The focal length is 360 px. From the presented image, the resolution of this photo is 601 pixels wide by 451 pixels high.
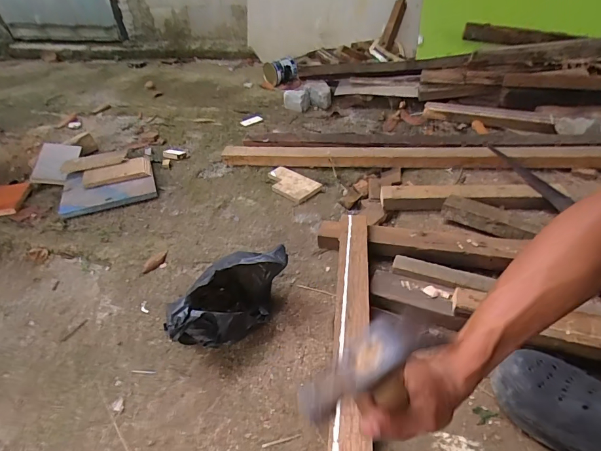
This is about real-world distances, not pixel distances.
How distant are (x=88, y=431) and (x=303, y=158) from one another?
33.22 inches

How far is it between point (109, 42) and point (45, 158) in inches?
45.99

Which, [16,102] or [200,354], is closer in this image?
[200,354]

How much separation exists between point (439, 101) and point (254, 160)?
0.769 meters

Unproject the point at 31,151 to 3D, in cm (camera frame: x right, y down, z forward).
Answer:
(-95.3, -26.3, 129.1)

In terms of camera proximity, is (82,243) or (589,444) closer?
(589,444)

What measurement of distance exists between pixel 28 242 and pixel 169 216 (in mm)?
327

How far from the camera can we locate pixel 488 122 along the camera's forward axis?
131.6 cm

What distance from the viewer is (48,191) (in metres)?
1.075

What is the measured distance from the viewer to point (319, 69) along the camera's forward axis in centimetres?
150.2

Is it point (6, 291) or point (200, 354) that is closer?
point (200, 354)

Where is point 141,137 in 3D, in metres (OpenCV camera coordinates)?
(-0.567, -0.314, 1.303)

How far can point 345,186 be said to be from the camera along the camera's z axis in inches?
42.36

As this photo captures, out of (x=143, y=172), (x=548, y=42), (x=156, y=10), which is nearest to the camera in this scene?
(x=143, y=172)

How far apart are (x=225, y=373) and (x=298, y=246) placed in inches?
13.06

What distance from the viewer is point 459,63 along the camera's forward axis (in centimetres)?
147.4

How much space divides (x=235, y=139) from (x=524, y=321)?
44.45 inches

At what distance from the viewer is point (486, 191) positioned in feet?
3.064

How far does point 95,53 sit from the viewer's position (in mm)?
1997

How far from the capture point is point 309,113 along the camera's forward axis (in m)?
1.506

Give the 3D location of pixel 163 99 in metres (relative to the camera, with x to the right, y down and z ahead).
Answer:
(-0.585, -0.534, 1.555)

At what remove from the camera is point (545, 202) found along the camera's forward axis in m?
0.903

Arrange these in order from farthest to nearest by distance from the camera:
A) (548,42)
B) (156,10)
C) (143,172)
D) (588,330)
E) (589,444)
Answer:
(156,10) → (548,42) → (143,172) → (588,330) → (589,444)
